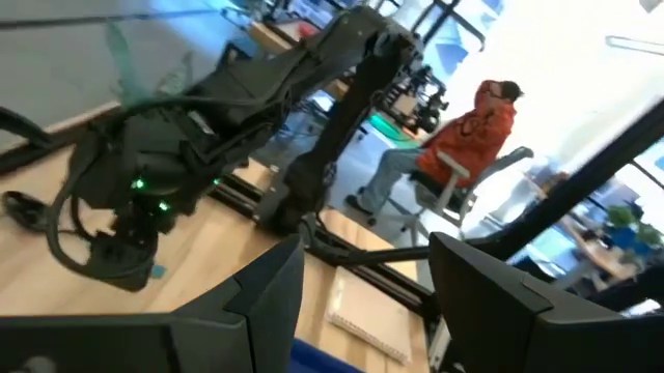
Query: Can you estimate how far point (x=118, y=182) is from point (x=586, y=46)? Report lengths in meters. Digits only.
Result: 4.57
Query: Can you estimate how far point (x=461, y=58) is from point (x=149, y=271)? Report lengths in meters. Digits only.
Result: 4.17
Query: Can you estimate how far point (x=83, y=89) is from point (x=237, y=109)? Report lengths in meters. Digits only.
Result: 2.20
Query: Work out how far point (x=237, y=109) is from the camera's viewpoint. Report lengths in meters. Digits only.
Result: 0.30
Query: What's the camera's distance to point (x=566, y=95)? Report lengths in meters. Digits only.
Result: 3.69
